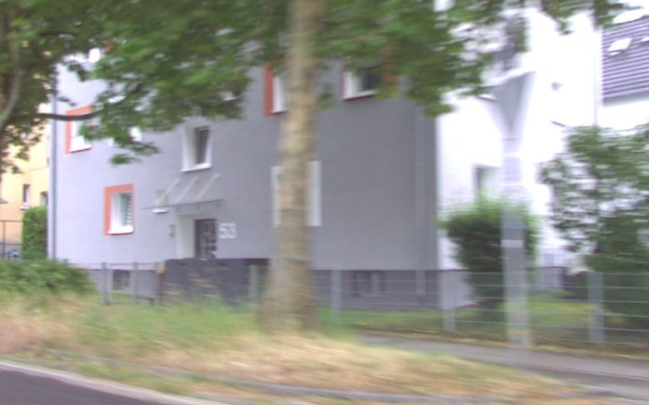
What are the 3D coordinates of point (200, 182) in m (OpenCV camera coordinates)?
(-3.50, -0.55, 21.21)

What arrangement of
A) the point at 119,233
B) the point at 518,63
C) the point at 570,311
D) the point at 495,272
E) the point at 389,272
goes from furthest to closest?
the point at 119,233
the point at 389,272
the point at 570,311
the point at 495,272
the point at 518,63

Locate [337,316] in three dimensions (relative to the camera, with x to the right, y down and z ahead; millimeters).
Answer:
(158, 1381, 9320)

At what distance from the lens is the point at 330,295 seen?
1808 cm

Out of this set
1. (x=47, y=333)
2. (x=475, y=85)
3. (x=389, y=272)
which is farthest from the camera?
(x=389, y=272)

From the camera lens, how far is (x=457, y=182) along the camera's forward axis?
16.8 metres

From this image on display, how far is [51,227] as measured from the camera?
26054 mm

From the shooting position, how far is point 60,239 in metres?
25.7

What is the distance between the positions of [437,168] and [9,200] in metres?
25.3

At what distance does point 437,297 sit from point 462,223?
289cm

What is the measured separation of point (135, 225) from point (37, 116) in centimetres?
813

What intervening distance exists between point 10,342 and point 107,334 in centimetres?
179

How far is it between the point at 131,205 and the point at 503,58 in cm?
1738

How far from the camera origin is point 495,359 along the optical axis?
35.0 feet

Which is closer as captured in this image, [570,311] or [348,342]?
[348,342]

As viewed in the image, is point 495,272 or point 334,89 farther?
point 334,89

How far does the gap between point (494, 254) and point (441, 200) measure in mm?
2839

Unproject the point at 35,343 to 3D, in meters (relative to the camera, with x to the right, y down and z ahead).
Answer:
(-3.55, 1.68, 9.15)

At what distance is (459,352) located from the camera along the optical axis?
1150 centimetres

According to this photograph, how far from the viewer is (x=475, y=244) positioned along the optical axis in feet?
44.9

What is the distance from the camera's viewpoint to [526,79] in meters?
7.46

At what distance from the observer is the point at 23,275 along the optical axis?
1223 cm

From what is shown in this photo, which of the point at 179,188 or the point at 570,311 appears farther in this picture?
the point at 179,188
